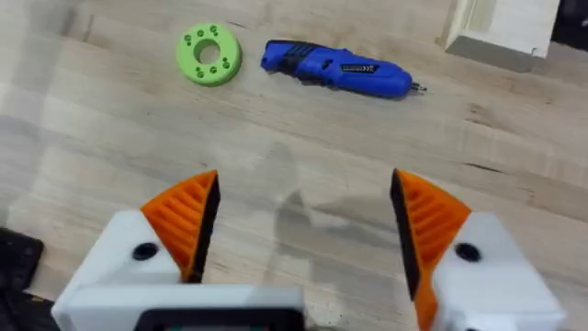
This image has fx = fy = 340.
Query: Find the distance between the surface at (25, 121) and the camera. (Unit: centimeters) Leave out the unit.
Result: 48.8
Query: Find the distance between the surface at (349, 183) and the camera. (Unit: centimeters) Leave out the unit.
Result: 46.5
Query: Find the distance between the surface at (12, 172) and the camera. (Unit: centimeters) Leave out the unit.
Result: 48.1
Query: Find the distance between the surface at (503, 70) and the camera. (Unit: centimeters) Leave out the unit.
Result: 47.6
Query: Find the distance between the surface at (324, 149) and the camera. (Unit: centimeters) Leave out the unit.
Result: 47.1
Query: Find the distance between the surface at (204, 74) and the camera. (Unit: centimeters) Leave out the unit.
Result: 46.7
